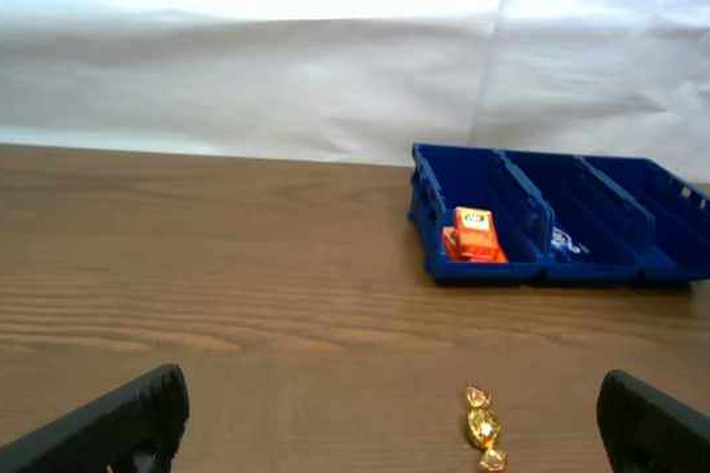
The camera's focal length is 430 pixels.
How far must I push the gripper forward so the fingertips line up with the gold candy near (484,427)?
Close to 11.7 cm.
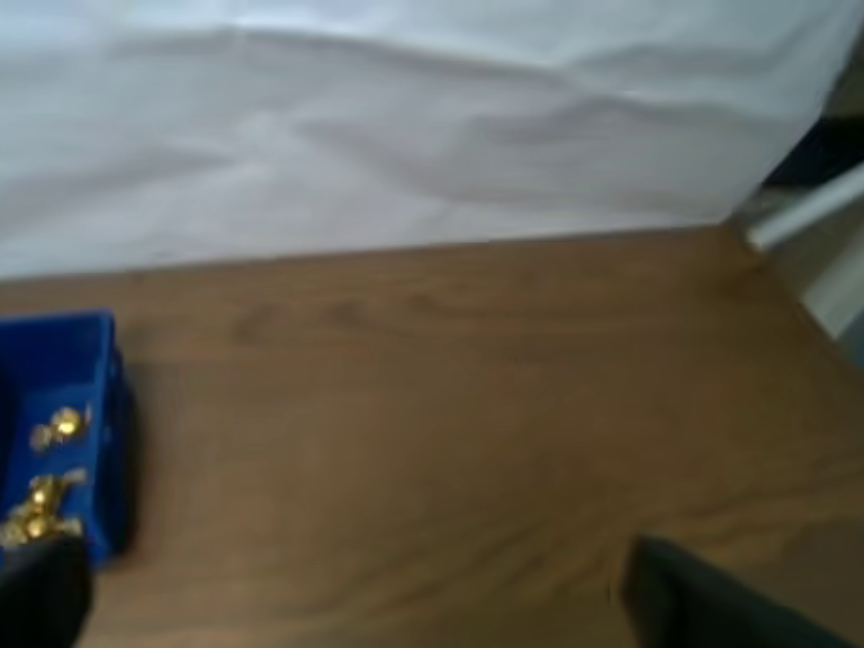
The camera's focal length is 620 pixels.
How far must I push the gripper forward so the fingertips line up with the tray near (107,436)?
Close to 24.6 cm.
